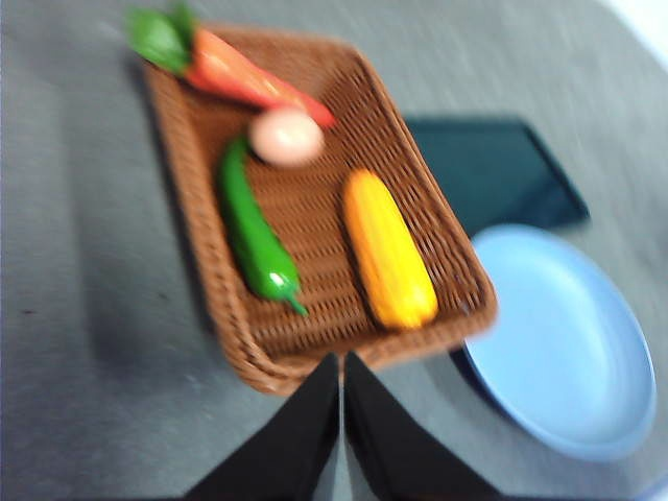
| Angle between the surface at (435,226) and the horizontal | 57° |
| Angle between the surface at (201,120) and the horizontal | 11° |
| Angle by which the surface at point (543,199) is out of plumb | 89° |
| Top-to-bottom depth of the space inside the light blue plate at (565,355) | 0.019 m |
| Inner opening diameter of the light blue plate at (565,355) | 0.187 m |
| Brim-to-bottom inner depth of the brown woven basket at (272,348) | 0.056 m |
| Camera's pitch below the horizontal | 52° |
